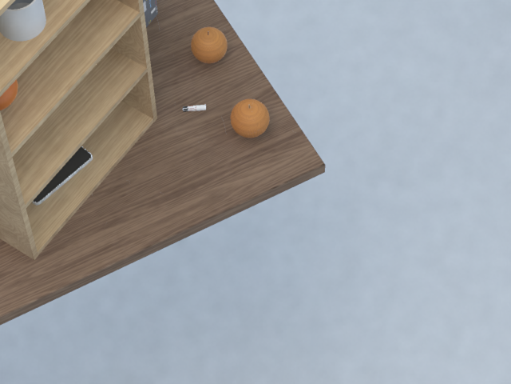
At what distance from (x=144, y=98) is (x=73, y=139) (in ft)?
0.732

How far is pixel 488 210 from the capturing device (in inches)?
160.14

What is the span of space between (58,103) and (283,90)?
63.02 inches

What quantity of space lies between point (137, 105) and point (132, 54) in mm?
164

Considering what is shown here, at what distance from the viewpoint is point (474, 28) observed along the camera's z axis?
436.9cm

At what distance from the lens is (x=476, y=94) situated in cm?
425.5

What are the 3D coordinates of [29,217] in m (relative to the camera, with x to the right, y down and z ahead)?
(-0.412, 0.046, 2.982)

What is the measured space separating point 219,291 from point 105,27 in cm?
128.0

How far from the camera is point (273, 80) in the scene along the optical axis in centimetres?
429.1

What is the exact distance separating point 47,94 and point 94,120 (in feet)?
0.593

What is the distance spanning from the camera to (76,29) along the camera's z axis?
280.3cm

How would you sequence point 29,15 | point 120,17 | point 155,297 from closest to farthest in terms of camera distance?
point 29,15
point 120,17
point 155,297

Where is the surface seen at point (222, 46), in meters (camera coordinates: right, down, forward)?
(-0.063, -0.278, 3.132)

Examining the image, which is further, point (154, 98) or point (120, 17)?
point (154, 98)

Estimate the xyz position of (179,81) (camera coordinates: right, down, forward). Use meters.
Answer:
(-0.147, -0.213, 3.151)

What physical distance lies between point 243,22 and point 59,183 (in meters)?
1.489

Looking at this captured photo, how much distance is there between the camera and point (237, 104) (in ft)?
10.005

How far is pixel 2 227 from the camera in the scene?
2920 mm

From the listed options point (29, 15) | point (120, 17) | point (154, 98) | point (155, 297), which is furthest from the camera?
point (155, 297)

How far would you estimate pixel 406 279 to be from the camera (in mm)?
3967

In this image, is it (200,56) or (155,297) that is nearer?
(200,56)

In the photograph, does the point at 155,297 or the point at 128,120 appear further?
the point at 155,297

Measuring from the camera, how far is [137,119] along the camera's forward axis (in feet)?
10.143
